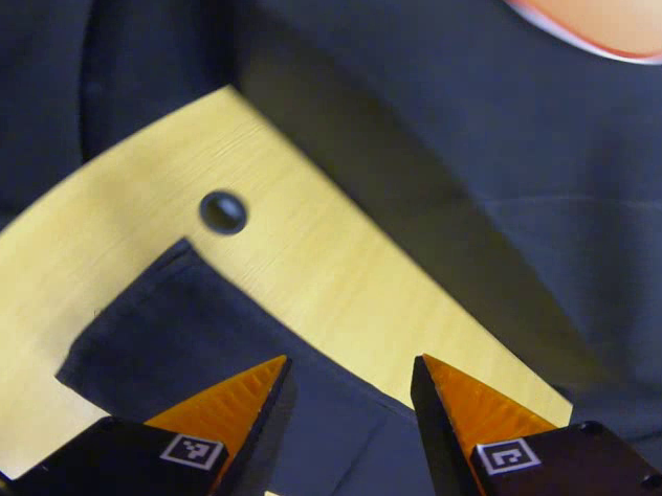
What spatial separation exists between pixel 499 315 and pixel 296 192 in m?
0.353

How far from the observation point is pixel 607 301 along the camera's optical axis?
0.298m

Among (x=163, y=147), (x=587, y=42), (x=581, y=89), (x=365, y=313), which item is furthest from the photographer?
(x=365, y=313)

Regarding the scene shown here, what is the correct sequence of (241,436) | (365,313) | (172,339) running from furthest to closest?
(365,313)
(172,339)
(241,436)

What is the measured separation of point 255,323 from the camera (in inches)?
12.58

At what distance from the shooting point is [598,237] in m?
0.251

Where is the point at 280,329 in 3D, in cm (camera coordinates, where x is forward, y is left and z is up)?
(33.3, 5.3, -9.5)

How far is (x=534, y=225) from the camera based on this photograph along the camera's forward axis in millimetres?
285

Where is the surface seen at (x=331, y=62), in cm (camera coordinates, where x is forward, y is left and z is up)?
(26.3, 0.4, 19.2)

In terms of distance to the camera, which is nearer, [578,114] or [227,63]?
[578,114]

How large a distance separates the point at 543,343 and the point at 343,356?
1.100ft

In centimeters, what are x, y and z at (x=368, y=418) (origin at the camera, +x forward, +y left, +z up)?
(34.2, -3.8, -22.5)

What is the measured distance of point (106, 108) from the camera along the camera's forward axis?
0.434m

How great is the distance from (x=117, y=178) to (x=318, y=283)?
261mm

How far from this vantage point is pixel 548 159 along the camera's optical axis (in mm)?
233

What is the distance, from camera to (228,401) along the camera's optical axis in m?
0.104

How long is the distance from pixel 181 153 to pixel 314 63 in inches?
7.35

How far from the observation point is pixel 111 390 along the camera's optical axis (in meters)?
0.223

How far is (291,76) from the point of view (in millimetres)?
308

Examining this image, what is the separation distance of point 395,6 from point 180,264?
1.047 feet

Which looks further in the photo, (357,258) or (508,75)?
(357,258)

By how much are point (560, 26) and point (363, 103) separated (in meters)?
0.194

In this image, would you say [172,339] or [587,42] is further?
[172,339]
